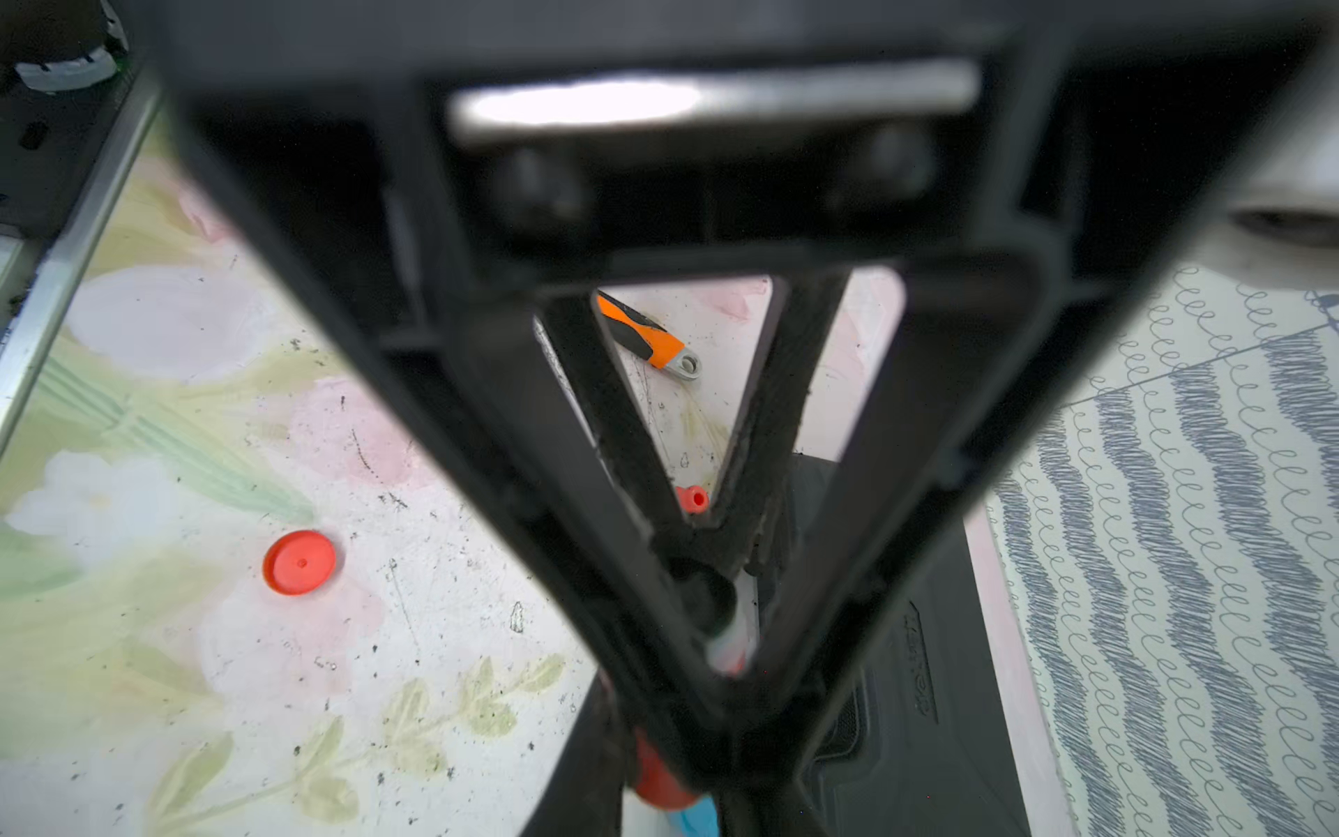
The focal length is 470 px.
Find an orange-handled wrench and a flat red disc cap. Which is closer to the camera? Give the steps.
Orange-handled wrench: pixel (644, 338), depth ≈ 34.0 cm
Flat red disc cap: pixel (299, 562), depth ≈ 21.6 cm
Comparison: 21.6 < 34.0
Closer to the camera: flat red disc cap
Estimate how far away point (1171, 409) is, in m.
0.42
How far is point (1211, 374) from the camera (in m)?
0.40
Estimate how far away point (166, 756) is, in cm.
18.0
